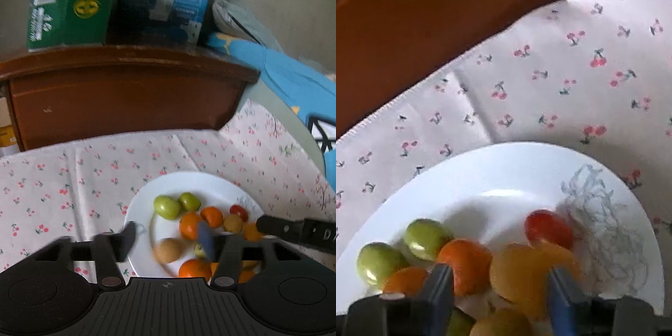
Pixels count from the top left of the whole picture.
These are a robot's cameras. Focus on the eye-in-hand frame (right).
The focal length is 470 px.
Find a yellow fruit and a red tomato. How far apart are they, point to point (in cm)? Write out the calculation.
Yellow fruit: pixel (522, 271), depth ~ 21.1 cm
Red tomato: pixel (548, 227), depth ~ 22.3 cm
Difference across the image ~ 2.3 cm
Depth difference = 22.3 - 21.1 = 1.2 cm
Distance = sqrt(difference across the image**2 + depth difference**2) = sqrt(2.3**2 + 1.2**2) = 2.6 cm
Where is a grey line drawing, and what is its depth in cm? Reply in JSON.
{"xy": [603, 239], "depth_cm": 21.7}
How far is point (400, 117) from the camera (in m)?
0.382
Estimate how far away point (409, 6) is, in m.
0.351
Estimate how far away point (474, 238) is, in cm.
26.4
